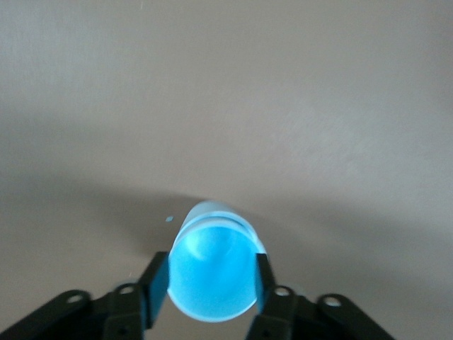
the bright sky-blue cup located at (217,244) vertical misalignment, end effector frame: Down 2 centimeters.
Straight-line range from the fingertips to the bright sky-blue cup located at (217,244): 12 centimeters.
